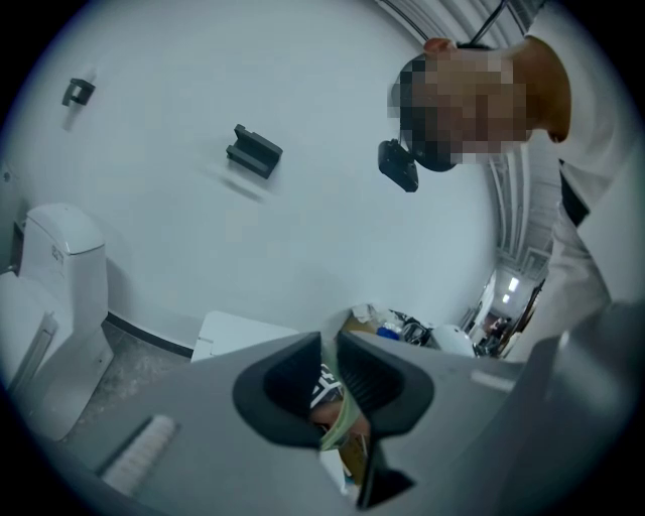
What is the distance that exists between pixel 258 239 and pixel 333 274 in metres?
0.391

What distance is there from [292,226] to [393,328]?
2.461 feet

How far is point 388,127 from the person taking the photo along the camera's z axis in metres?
0.594

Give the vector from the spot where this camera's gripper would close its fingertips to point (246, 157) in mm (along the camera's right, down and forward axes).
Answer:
(-262, -374, 287)

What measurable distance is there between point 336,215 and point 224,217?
1.509 feet

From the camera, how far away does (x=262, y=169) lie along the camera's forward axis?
0.432 metres

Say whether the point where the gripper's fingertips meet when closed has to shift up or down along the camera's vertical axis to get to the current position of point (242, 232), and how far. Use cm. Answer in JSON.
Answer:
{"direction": "up", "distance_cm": 15.6}

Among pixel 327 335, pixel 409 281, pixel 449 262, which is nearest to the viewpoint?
pixel 327 335

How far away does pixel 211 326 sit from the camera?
42.5cm

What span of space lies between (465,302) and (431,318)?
1.118 metres

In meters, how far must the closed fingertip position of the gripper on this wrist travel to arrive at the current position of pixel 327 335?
0.902

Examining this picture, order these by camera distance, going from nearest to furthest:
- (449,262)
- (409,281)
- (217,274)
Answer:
(217,274) < (409,281) < (449,262)

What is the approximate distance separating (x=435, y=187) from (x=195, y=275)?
1.434 metres

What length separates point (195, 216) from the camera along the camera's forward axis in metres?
0.455

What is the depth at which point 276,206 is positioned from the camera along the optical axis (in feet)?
1.838

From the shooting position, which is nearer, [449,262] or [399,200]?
[399,200]

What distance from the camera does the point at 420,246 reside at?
0.943m

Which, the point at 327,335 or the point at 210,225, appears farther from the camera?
the point at 327,335

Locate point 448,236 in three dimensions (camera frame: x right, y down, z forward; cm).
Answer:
(101.9, -18.5, 105.6)

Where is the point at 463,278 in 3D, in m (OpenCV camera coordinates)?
(1.713, 0.253, 1.516)

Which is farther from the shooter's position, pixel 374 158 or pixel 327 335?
pixel 327 335

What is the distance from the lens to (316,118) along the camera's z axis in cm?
48.6

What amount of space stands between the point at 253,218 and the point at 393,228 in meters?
0.708

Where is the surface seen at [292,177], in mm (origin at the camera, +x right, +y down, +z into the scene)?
(-132, -316, 544)

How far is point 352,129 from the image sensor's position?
0.547 m

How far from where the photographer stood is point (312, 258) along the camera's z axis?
68.9 centimetres

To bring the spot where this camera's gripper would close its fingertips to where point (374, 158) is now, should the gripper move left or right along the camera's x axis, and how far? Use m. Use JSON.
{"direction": "right", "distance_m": 0.220}
